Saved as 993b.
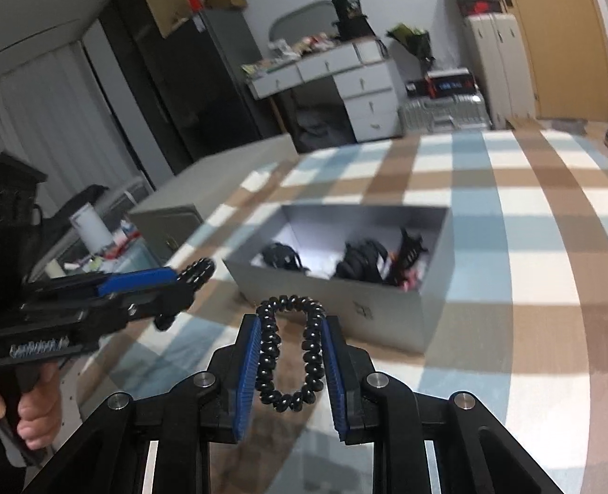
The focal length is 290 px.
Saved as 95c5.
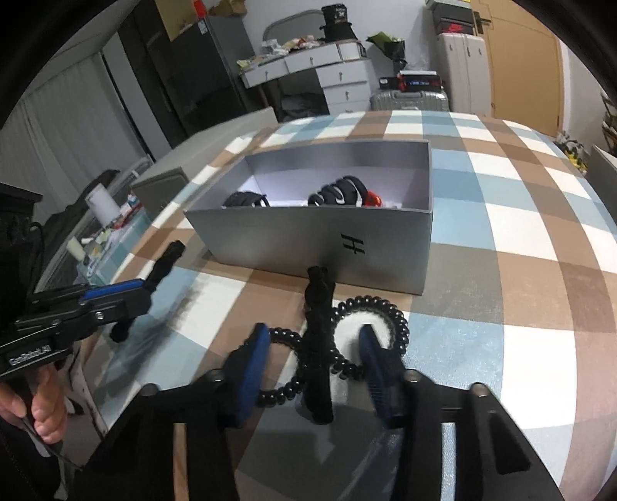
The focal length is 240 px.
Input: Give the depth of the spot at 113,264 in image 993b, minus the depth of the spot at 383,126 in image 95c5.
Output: 483 millimetres
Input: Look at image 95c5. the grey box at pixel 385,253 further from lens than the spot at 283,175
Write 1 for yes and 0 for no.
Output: 0
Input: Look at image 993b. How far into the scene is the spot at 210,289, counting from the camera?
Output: approximately 348 millimetres
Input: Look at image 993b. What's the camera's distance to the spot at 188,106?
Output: approximately 2119 millimetres
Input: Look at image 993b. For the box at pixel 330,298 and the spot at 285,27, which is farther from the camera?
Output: the spot at 285,27
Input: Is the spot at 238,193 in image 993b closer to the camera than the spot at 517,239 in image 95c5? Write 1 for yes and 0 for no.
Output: 0
